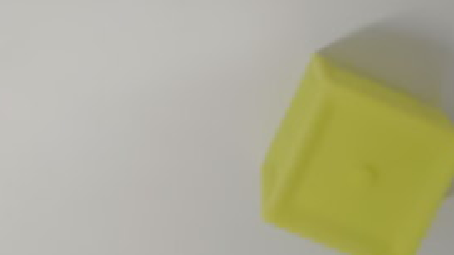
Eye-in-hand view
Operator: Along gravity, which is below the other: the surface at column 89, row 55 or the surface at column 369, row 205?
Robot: The surface at column 89, row 55
